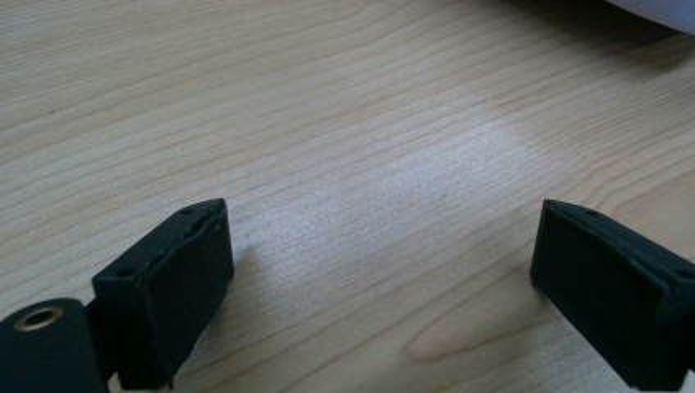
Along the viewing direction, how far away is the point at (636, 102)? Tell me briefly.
In this image, the depth of the point at (636, 102) is roughly 13.1cm.
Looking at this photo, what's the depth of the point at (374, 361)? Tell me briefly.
The point at (374, 361) appears at a camera distance of 9.0cm.
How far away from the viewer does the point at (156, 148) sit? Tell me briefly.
The camera is separated from the point at (156, 148) by 12.2cm.
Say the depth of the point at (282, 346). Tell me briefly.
In camera coordinates, the point at (282, 346) has a depth of 9.2cm.
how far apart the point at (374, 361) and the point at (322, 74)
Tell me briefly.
The real-world distance between the point at (374, 361) and the point at (322, 74) is approximately 10.3cm.
